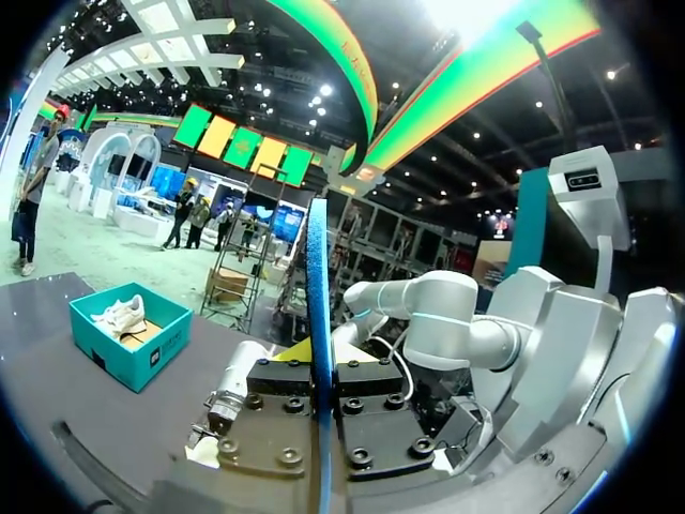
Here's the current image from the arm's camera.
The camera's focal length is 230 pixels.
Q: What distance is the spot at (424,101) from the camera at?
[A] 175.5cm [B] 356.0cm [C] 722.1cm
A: B
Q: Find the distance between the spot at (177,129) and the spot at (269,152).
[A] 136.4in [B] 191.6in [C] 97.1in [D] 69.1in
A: A
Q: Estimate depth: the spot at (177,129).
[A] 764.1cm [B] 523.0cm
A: B
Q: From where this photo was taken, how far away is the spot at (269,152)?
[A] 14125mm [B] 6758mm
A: B
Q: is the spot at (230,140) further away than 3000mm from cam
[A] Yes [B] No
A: A
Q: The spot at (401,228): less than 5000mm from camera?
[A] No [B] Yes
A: B
